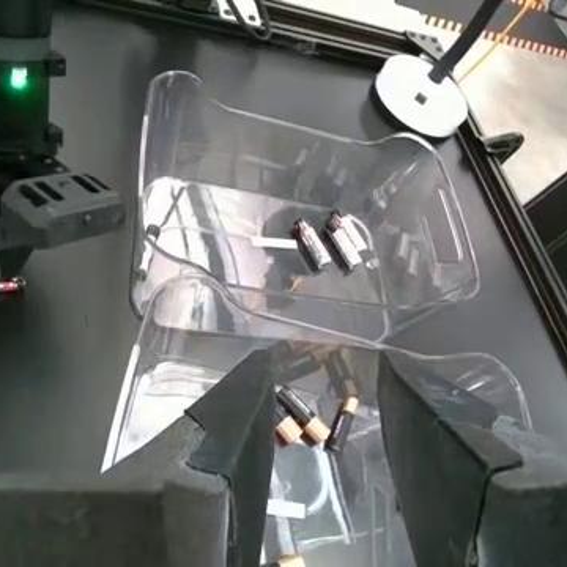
- Break down the path from the hand to the copper-tipped battery at (342, 419) into its three gripper-frame parts. Report lengths in millimeters.
= 38 right / 168 down / 220 forward
- 200 mm forward along the gripper axis — would that still leave it short of the silver battery at (304, 233)? Return a boolean.
= true
